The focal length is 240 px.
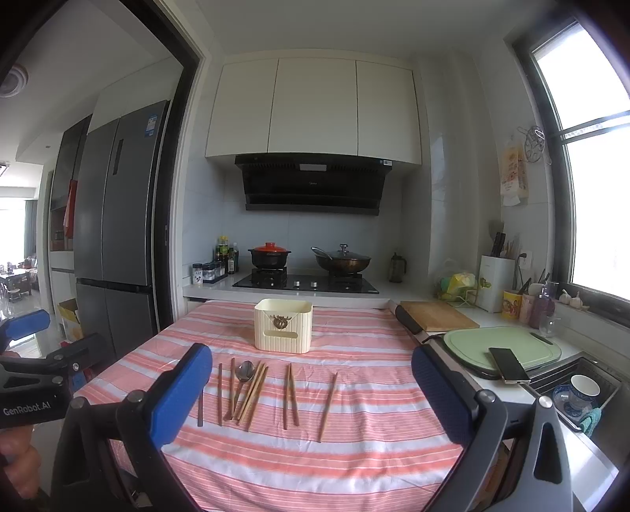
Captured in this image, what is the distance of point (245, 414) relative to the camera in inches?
15.26

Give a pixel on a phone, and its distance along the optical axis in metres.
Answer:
(508, 365), 0.380 metres

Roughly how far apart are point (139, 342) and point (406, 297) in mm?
1499

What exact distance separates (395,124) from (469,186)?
1.836 ft

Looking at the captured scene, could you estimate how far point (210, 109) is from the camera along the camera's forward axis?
1.14 m

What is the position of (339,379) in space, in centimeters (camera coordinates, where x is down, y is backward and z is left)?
(25.7, -54.1, -6.9)

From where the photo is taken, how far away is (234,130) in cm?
118.8

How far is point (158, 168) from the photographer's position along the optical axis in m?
0.96

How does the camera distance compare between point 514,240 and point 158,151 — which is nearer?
point 514,240

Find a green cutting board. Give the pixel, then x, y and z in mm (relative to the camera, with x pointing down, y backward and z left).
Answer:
[499,342], at (204, -524, -552)

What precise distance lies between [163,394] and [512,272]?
48.24 inches

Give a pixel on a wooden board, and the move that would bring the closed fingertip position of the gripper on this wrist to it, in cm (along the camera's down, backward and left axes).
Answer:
[436,315], offset (12.0, -66.0, -45.7)

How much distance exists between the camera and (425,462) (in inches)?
10.35

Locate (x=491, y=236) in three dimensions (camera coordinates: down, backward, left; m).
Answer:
(-0.177, -0.953, -0.903)

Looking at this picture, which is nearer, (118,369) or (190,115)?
(118,369)

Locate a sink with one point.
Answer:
(607, 421)

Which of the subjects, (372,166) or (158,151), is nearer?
(158,151)

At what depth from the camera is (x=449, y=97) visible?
100.5cm

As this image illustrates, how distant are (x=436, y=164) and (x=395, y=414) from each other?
47.72 inches

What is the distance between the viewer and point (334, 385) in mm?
510

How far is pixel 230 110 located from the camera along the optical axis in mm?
1165
